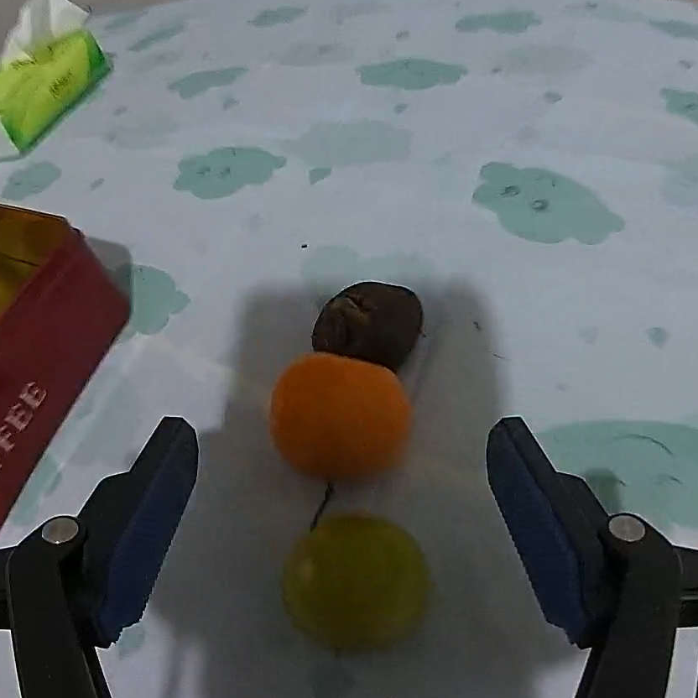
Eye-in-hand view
With only the camera's flash lighting them and equally reflective surfaces, which should I tell someone will look brighter, the green fruit at <355, 579> or the dark fruit at <369, 321>?
A) the dark fruit B) the green fruit
Answer: B)
If the camera may only move in a straight line, which of the green fruit at <355, 579> or the dark fruit at <369, 321> is the longer trip to bump?
A) the dark fruit B) the green fruit
Answer: A)
